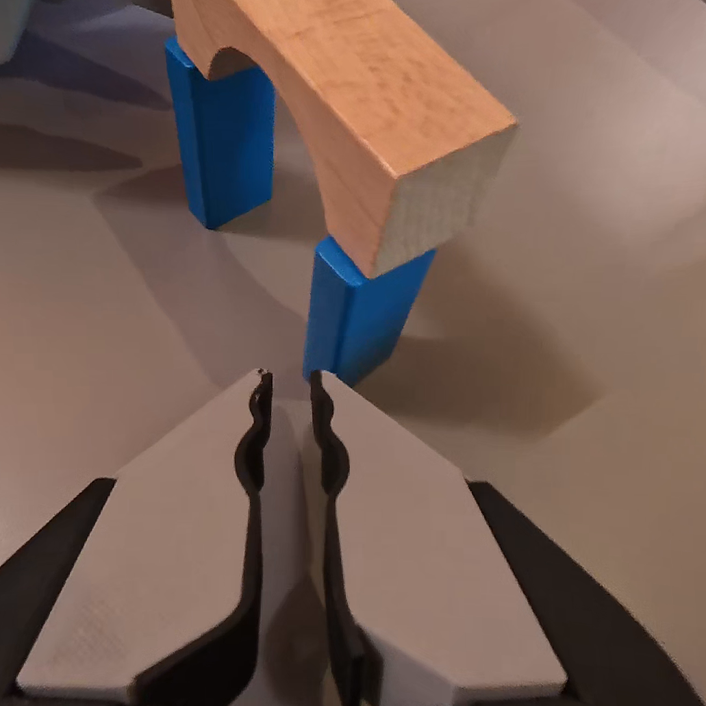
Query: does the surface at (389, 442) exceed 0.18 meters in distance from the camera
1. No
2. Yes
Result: 1.
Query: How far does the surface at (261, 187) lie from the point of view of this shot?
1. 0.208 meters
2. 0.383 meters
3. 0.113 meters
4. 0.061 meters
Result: 1.
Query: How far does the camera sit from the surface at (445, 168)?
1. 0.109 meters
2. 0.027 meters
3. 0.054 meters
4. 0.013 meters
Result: 1.
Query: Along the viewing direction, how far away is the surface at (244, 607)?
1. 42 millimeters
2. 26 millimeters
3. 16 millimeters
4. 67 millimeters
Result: 4.
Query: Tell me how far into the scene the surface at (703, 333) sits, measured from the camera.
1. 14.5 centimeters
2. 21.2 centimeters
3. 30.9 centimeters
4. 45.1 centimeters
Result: 2.
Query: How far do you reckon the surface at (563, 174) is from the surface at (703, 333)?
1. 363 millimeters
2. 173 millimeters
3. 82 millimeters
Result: 3.
